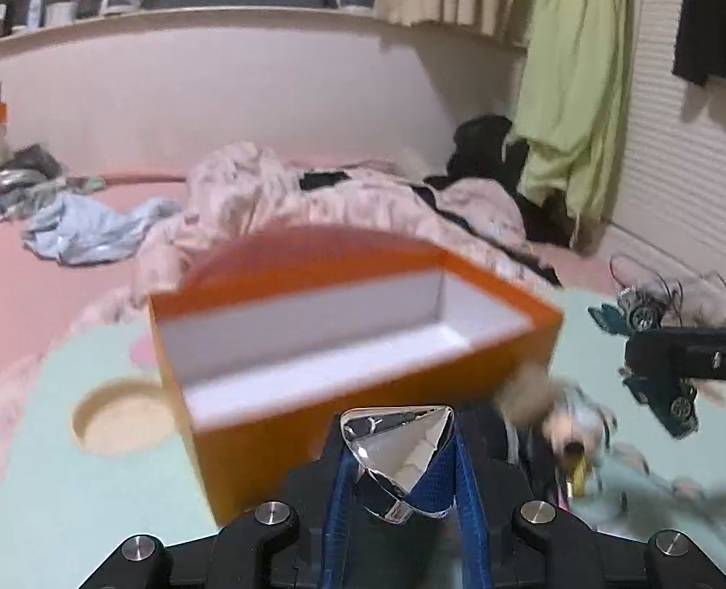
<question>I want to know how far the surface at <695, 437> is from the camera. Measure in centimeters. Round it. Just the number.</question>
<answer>25</answer>
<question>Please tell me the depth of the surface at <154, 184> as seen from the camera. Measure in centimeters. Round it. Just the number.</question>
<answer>129</answer>
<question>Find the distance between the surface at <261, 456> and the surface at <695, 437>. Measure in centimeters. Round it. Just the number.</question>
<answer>30</answer>
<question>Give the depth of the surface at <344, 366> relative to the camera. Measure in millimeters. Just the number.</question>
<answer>317</answer>
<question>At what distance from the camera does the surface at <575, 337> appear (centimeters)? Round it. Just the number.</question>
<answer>39</answer>
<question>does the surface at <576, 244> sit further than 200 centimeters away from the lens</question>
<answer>no</answer>
